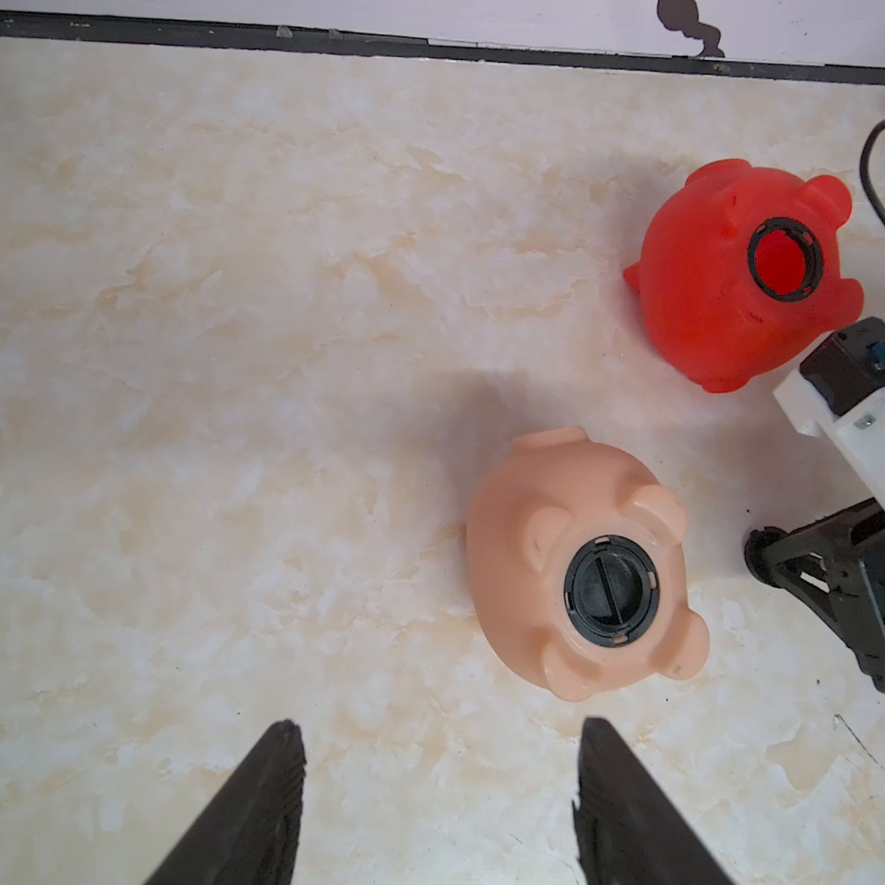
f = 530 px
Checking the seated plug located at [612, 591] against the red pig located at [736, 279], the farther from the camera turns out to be the red pig.
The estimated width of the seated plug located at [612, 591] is forty-two millimetres.
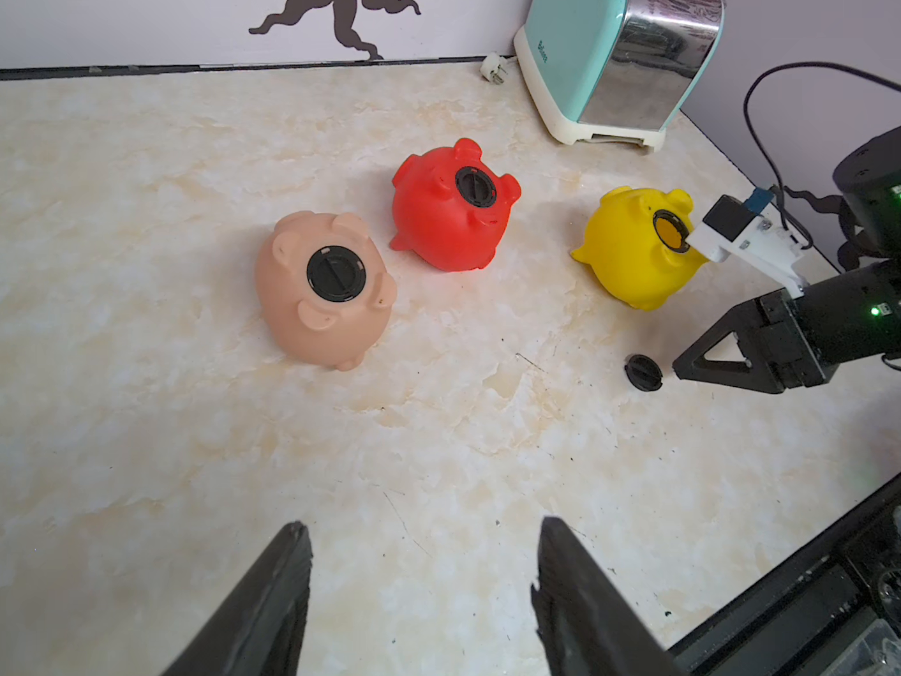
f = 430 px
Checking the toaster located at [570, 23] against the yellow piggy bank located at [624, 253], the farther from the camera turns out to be the toaster.
